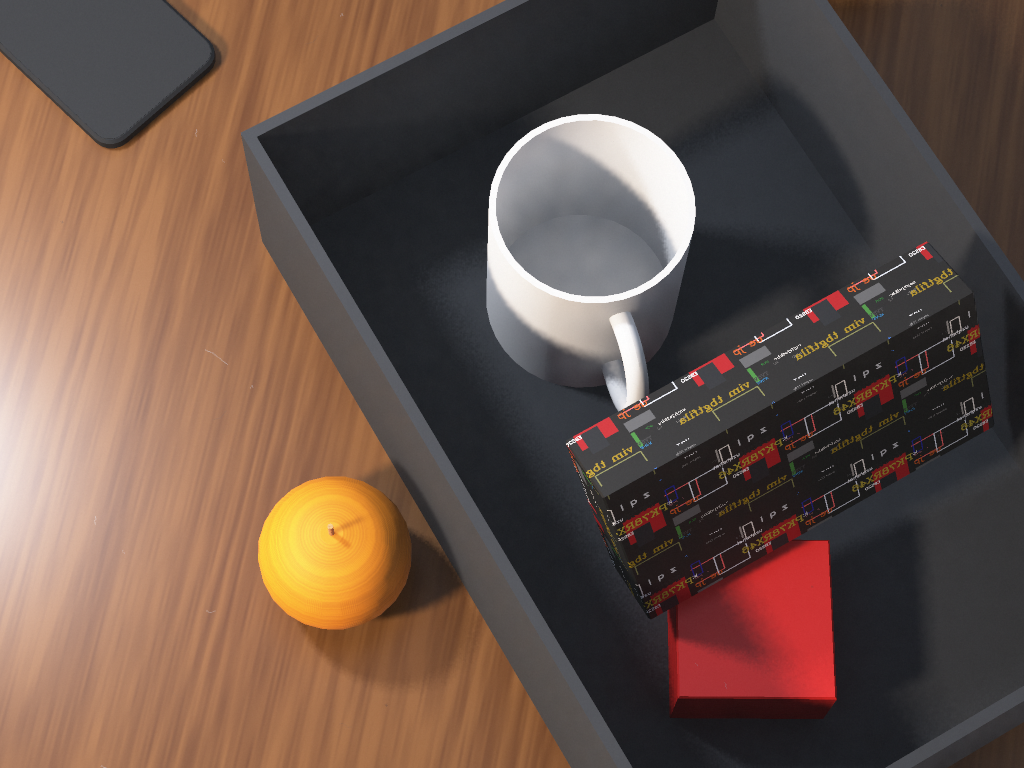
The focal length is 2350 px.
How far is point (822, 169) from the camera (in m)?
1.150
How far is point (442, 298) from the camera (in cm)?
113.0
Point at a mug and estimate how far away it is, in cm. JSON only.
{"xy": [588, 241], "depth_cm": 113.7}
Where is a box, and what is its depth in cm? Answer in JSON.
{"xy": [787, 429], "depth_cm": 97.8}
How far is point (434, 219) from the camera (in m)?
1.144
